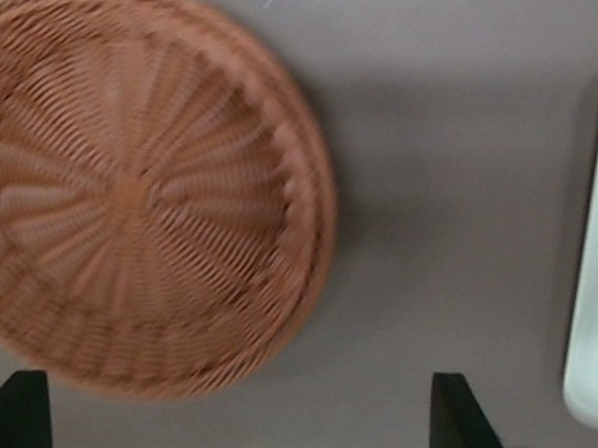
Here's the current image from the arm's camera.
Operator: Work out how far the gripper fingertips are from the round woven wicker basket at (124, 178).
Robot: 32.6 cm
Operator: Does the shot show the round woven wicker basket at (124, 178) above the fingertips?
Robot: yes
